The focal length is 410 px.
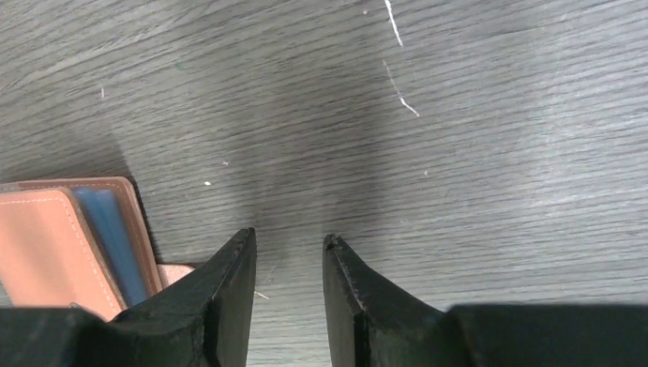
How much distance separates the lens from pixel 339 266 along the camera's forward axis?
10.7 centimetres

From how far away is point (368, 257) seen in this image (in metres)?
0.149

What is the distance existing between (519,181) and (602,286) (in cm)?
4.6

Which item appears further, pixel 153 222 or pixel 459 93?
pixel 153 222

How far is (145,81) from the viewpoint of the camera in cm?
14.1

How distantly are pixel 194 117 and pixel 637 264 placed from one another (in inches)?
6.01

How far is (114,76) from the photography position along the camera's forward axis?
14.2cm

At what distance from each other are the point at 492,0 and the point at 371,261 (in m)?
0.090

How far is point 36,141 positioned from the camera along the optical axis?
15.9 cm

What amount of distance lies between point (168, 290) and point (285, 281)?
0.248 ft

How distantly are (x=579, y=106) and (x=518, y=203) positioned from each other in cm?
3.3

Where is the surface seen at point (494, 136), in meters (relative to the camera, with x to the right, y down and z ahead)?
(0.051, -0.014, 0.127)

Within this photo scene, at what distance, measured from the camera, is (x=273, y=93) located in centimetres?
13.4

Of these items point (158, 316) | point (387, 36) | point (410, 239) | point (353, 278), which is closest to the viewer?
point (158, 316)

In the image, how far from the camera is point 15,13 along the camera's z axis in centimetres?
14.1

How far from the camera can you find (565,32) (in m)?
0.114

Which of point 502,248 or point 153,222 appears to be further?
point 153,222

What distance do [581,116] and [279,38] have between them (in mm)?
92

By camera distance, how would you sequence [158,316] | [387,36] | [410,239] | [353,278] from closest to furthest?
[158,316]
[353,278]
[387,36]
[410,239]

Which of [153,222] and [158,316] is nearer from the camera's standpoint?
[158,316]

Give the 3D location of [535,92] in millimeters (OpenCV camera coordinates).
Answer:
(60, -26, 120)

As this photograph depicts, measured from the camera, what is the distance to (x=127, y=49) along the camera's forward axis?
0.452ft

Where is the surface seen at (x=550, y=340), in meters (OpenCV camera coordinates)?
(0.018, 0.013, 0.034)
